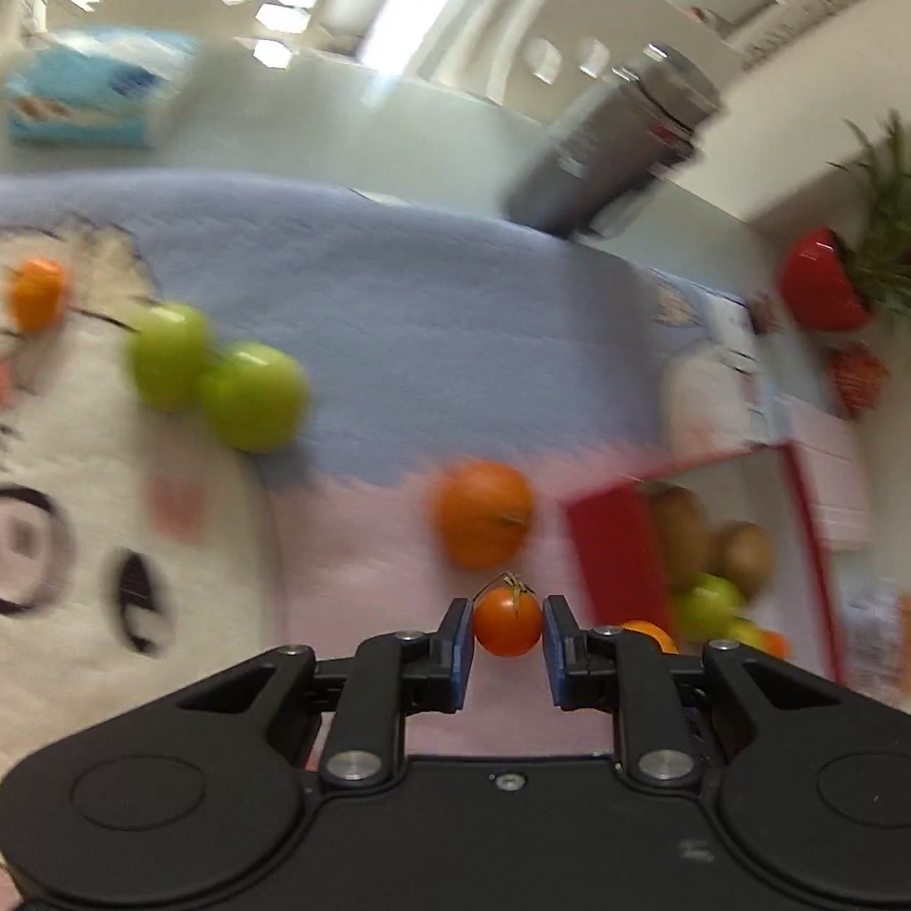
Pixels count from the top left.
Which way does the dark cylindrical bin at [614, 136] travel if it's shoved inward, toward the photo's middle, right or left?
Left
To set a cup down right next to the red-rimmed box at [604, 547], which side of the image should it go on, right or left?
Right
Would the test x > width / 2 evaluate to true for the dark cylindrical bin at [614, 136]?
Yes
